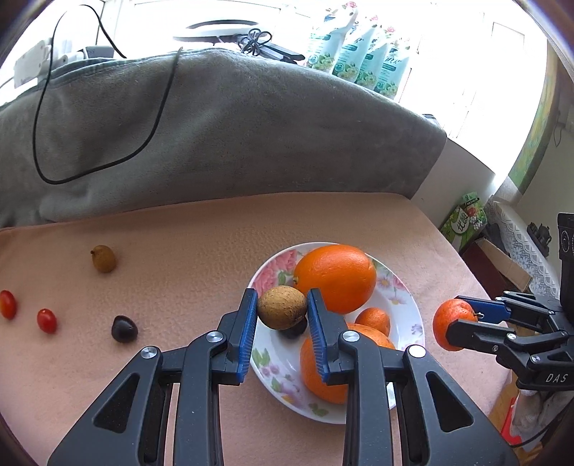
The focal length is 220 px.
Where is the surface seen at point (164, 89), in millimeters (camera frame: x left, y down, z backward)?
(113, -141, -152)

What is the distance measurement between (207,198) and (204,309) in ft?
0.443

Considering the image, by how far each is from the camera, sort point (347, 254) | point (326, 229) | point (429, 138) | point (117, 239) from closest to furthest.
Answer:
point (347, 254)
point (117, 239)
point (326, 229)
point (429, 138)

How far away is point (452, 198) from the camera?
563 mm

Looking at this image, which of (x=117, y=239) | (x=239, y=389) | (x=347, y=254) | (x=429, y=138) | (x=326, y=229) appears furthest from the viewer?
(x=429, y=138)

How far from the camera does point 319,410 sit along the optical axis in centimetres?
11.9

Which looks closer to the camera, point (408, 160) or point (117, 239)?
point (117, 239)

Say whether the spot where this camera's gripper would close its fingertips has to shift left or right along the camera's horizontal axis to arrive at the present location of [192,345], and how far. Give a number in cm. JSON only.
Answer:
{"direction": "left", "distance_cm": 3.4}

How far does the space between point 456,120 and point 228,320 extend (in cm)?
212.8

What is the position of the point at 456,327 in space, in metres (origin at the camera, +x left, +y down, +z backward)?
(-0.112, 0.058, -0.102)

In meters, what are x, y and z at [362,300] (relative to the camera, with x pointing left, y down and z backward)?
(-0.069, 0.055, -0.179)

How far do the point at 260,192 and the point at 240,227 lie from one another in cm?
6.0

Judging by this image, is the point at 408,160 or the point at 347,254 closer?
the point at 347,254

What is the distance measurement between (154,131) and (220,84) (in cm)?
7.8

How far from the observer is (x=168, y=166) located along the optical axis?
0.642 ft

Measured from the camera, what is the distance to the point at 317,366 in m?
0.077

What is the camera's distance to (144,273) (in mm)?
190

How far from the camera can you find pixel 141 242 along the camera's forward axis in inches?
8.37

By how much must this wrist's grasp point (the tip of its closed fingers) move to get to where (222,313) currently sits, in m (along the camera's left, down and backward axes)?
(0.054, 0.033, -0.056)

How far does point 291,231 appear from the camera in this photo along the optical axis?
0.276m

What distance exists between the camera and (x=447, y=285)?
27.3 cm

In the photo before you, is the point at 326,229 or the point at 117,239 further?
the point at 326,229

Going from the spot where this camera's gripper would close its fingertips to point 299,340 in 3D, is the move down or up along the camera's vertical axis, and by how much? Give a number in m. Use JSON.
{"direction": "down", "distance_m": 0.054}

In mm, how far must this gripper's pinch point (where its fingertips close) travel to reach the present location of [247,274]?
98

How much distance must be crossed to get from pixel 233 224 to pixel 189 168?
0.281 feet

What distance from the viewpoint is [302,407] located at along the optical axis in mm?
118

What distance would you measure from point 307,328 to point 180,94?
252mm
